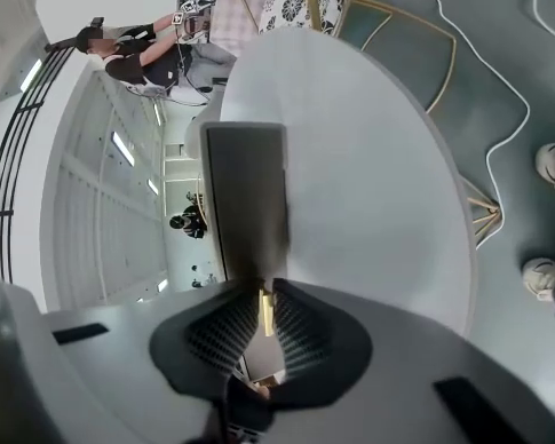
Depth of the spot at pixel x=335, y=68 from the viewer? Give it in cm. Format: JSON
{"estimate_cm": 5}

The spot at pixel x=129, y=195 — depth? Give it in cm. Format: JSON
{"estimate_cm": 338}

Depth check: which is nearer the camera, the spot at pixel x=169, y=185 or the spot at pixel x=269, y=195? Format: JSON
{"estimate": "spot at pixel x=269, y=195"}

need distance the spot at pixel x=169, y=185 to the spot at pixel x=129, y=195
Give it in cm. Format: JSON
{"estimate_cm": 147}

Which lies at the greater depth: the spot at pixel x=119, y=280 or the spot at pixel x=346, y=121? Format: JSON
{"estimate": "spot at pixel x=119, y=280"}

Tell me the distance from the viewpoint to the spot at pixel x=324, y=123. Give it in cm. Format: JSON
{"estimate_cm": 7}

